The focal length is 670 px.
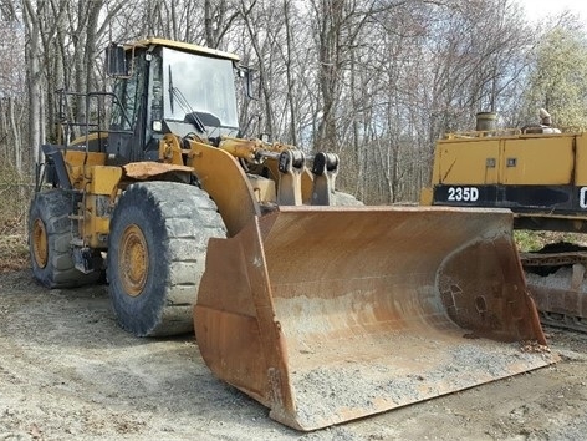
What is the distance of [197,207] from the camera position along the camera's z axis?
539 centimetres

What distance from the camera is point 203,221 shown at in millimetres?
5334

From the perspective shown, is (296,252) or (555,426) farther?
(296,252)

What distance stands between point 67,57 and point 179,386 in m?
21.9

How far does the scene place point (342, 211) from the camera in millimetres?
4403

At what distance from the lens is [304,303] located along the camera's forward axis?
4941 millimetres

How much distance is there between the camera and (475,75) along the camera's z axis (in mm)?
24253

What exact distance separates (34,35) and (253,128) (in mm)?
9787

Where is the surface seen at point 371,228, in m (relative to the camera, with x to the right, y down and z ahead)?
(0.56, 0.06, 4.85)

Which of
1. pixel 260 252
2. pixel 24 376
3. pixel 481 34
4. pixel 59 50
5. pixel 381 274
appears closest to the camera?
pixel 260 252

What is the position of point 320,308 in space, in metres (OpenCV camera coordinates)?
(0.20, 0.66, 5.01)

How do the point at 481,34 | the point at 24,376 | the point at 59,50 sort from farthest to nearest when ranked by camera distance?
the point at 481,34 > the point at 59,50 > the point at 24,376

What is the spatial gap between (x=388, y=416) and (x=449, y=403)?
1.72 feet

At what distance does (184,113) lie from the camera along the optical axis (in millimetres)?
6917

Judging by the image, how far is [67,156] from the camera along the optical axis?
7727mm

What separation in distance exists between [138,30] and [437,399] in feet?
79.8

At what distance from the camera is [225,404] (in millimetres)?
4100

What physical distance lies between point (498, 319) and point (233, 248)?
252 centimetres

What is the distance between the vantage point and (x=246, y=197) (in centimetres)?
557

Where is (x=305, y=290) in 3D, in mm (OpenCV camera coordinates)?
(87, 523, 4961)

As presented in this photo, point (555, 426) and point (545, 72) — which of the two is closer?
point (555, 426)

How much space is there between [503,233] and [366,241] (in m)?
1.22

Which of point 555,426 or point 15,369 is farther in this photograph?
point 15,369
